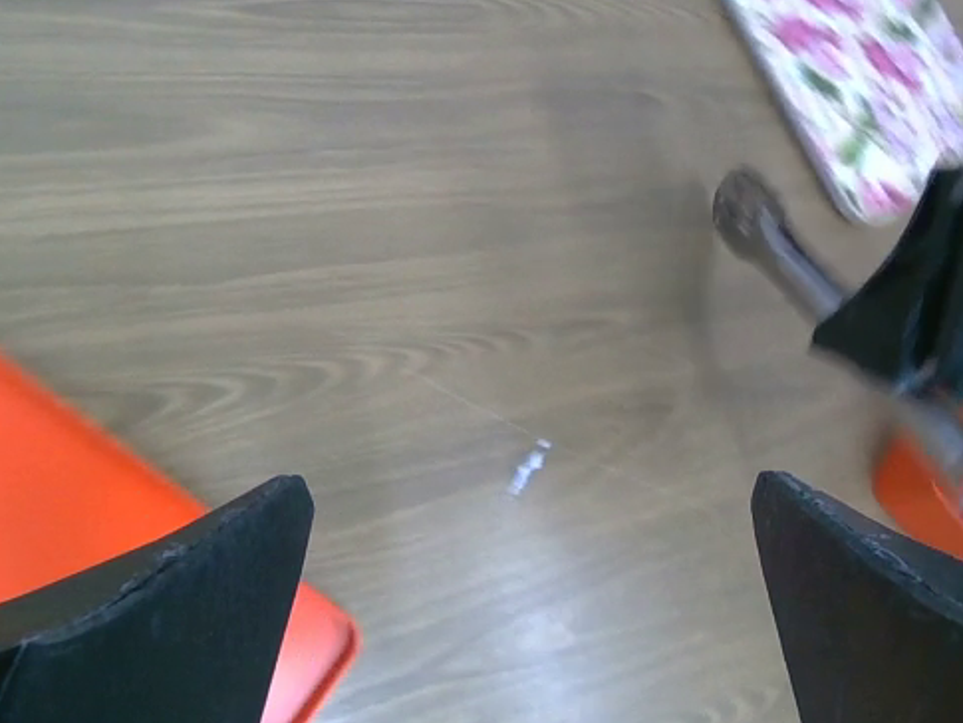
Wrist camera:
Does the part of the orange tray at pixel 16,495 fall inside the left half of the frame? yes
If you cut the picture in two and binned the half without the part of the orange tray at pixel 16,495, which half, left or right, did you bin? right
